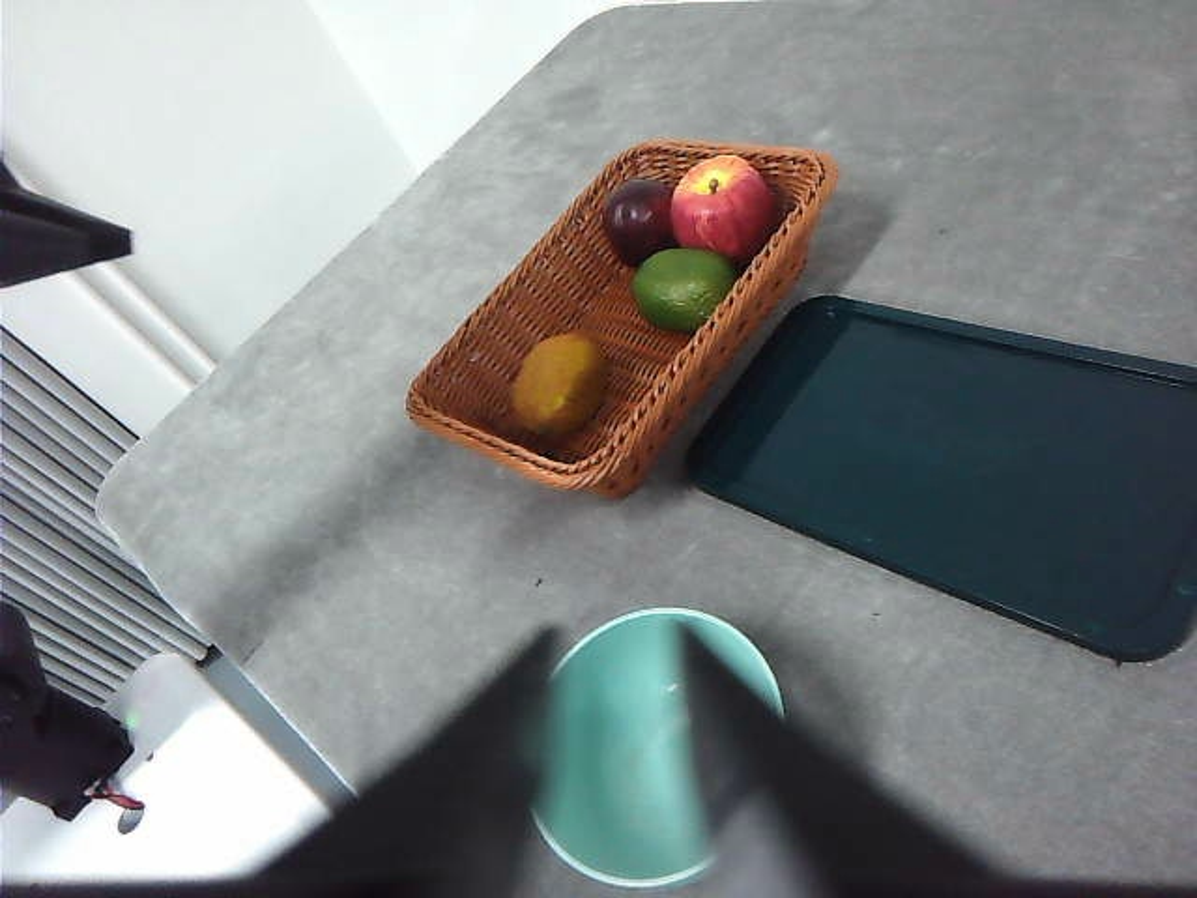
If one sentence says the dark tray near (975, 459) is not left of centre and another says the dark tray near (975, 459) is not right of centre, which sentence is wrong, the first or the second?

The second.

Is the strip of image to the left of the dark tray near (975, 459) wider than the strip to its right?

Yes.

